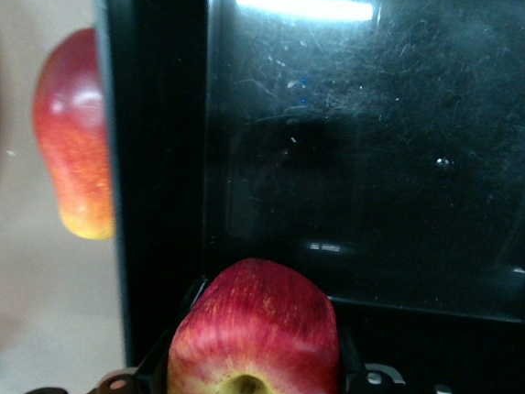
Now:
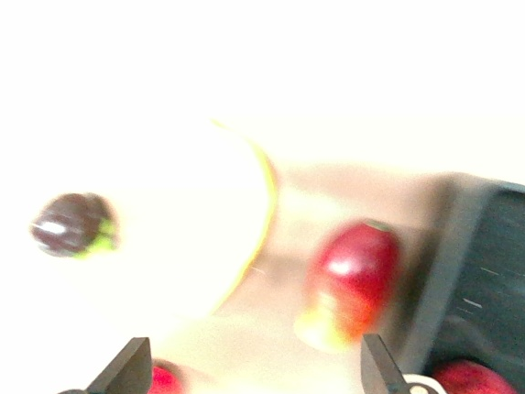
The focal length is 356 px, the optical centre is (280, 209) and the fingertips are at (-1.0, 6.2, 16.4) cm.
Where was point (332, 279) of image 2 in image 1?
[51, 124]
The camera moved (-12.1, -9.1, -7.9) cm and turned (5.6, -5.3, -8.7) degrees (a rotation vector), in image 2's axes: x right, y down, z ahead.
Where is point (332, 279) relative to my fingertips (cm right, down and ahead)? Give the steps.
In image 1: (51, 124)
Lens distortion: small
Without the rotation = (51, 124) rotated by (-5.6, 5.3, 8.7) degrees = (111, 135)
Shift in x = 111 - 332 = -221 px
Pixels from centre = 111 - 280 = -169 px
Depth = (focal length * move right - pixels from centre * move ahead) / shift = (356 * (-12.1) - (-169) * (-7.9)) / (-221) = (-4307.6 - 1335.1) / (-221) = -5642.7 / (-221) = 25.5 cm
Right of the camera = (x - centre x) * depth / focal length = (332 - 280) * 25.5 / 356 = 3.7 cm
Down from the camera = (y - centre y) * depth / focal length = (279 - 209) * 25.5 / 356 = 5.0 cm
Offset = (right, down, depth) - fingertips = (3.7, 5.0, 25.5) - (-1.0, 6.2, 16.4) = (4.7, -1.2, 9.1) cm
Between the fingers? no
